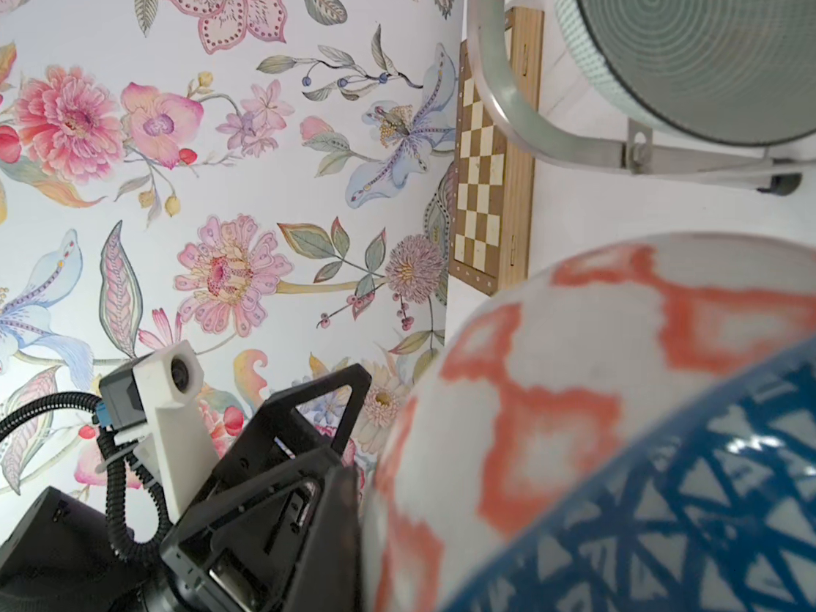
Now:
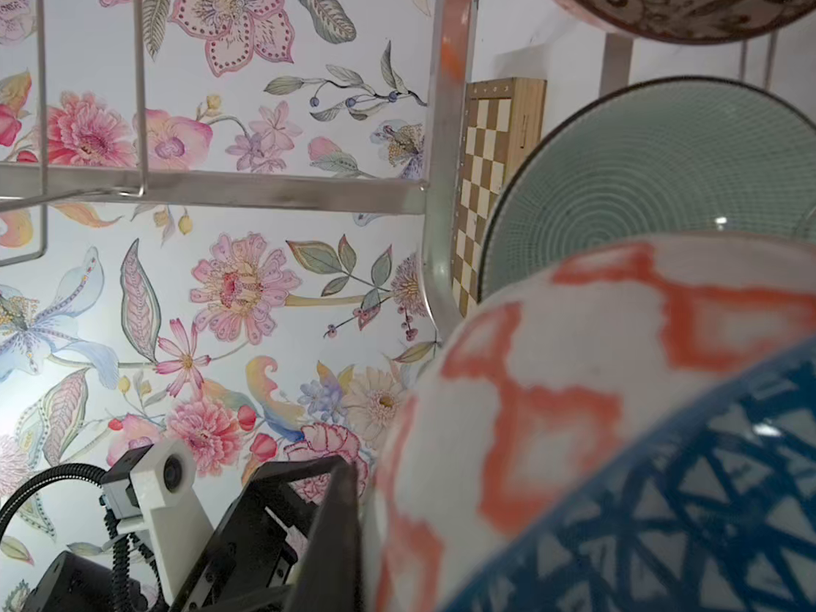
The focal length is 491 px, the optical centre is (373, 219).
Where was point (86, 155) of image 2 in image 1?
[70, 130]
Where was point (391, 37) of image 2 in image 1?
[380, 20]
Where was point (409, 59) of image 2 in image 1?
[397, 43]
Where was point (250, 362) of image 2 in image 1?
[238, 356]
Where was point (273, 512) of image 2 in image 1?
[283, 443]
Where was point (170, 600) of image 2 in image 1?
[176, 517]
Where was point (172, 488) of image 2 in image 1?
[181, 389]
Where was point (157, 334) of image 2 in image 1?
[138, 326]
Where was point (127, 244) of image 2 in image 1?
[110, 226]
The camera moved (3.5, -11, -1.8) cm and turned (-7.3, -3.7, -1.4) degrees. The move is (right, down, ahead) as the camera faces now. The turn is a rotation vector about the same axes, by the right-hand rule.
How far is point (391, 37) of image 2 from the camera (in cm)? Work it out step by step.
Match in image 1: (380, 20)
Lens distortion: small, but non-square pixels can throw off triangulation
Estimated depth ≈ 64.5 cm
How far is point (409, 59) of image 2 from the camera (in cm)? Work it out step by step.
Match in image 1: (397, 43)
Lens distortion: small, but non-square pixels can throw off triangulation
Estimated depth ≈ 65.4 cm
